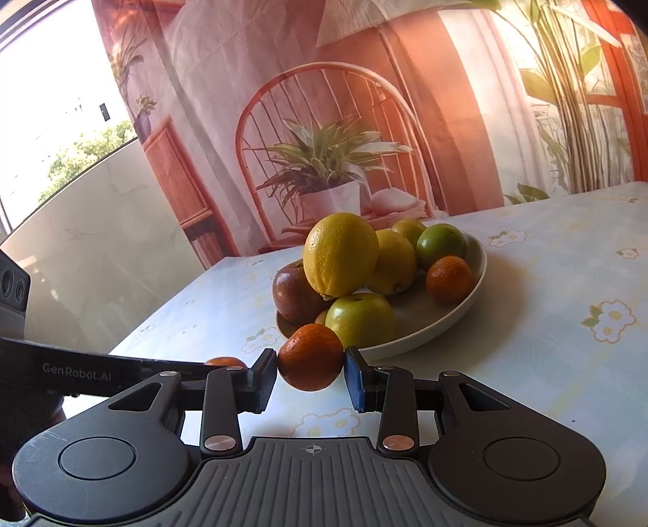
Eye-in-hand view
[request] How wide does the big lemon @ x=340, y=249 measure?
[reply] Around 5.3 cm, I'd say.
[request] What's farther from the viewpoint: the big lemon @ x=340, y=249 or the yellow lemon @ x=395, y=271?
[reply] The yellow lemon lies farther out.
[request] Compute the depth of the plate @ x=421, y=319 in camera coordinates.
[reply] It's 22.4 cm away.
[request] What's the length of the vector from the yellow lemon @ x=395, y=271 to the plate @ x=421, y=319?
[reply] Just about 4.4 cm.
